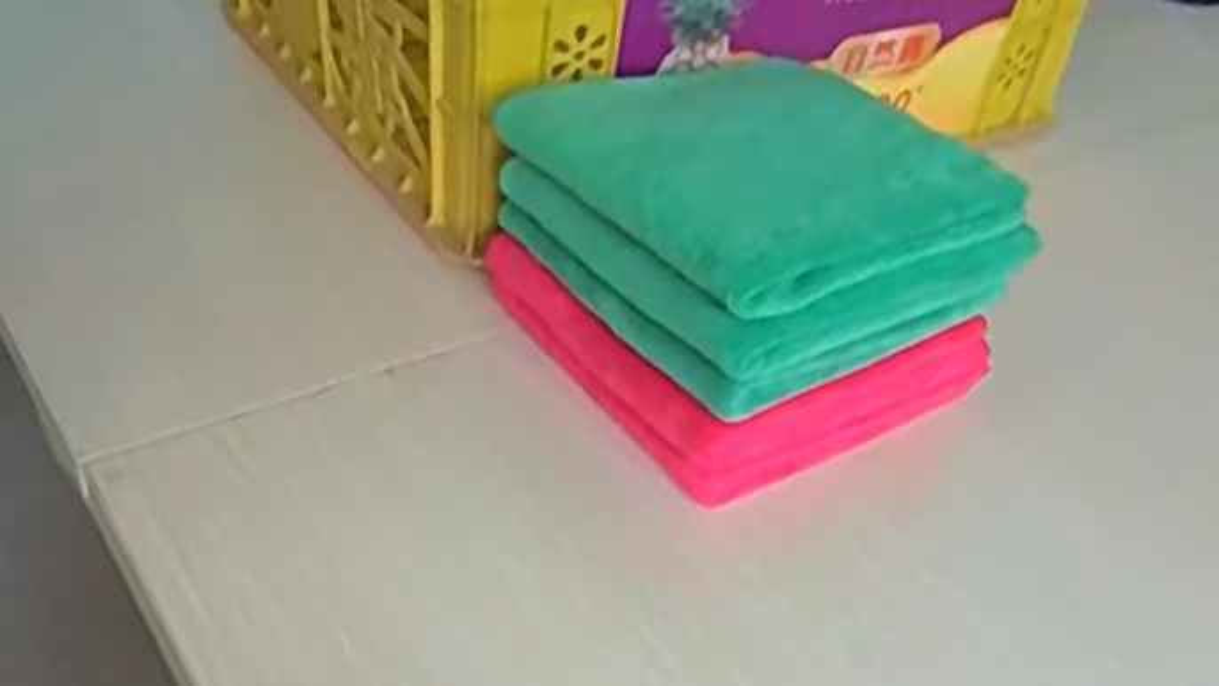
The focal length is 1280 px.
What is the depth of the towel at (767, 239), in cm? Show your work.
Endpoints: (499, 225), (1034, 229)
Physical size ≈ 23.3 cm
Apparent size = √((1034 − 499)² + (229 − 225)²) = 535 px
Depth = focal length × physical size ÷ apparent size = 1280 × 23.3 ÷ 535 = 55.7 cm
